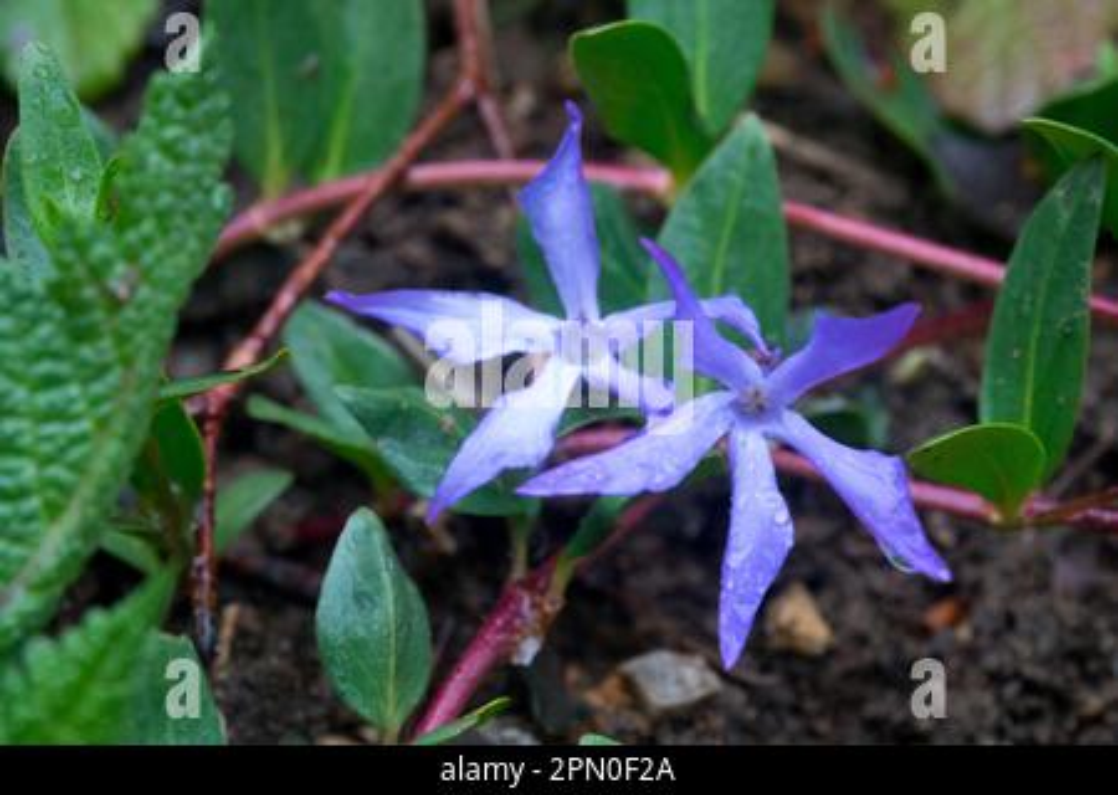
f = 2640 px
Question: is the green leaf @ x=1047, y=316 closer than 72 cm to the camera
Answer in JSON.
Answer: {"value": true}

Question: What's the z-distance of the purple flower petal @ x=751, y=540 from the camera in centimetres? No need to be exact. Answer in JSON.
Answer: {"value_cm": 26}

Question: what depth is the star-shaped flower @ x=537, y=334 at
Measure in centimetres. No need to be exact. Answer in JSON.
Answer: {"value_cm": 28}

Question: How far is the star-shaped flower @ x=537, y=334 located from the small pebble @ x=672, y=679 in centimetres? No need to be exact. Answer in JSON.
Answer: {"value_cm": 6}

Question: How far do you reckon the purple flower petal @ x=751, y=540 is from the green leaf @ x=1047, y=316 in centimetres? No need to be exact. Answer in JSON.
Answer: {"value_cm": 5}

